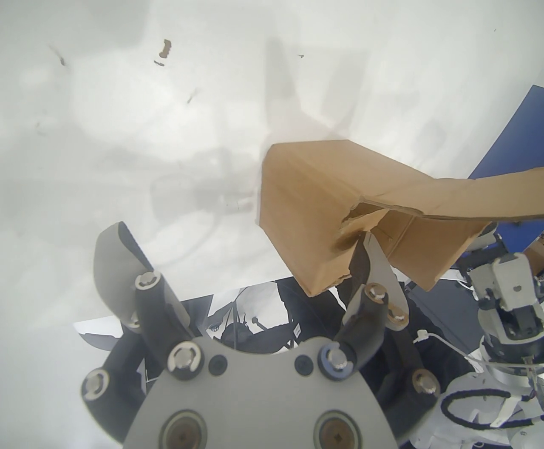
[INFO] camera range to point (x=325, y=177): 10.8 centimetres
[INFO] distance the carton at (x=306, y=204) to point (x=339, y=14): 11.6 centimetres
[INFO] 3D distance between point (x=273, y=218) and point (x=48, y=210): 14.0 centimetres
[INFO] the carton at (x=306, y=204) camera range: 11.9 centimetres
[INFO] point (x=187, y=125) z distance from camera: 11.6 centimetres
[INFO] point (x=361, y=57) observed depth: 13.5 centimetres
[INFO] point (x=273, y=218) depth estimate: 15.7 centimetres
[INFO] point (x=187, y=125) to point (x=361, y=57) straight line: 12.9 centimetres
